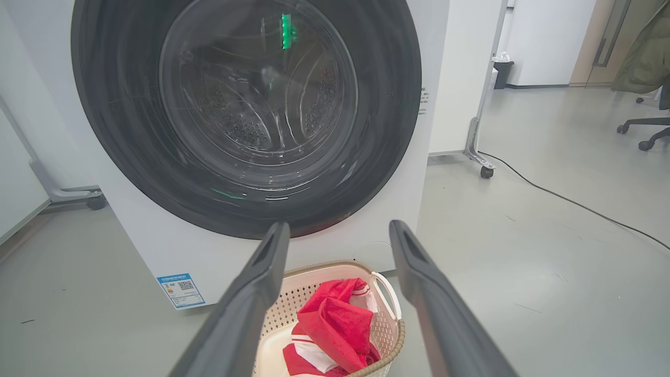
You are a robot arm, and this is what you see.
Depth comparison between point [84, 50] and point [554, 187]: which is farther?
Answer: Point [554, 187].
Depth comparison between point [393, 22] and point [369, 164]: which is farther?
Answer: Point [369, 164].
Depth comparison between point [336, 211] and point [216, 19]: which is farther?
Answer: Point [336, 211].
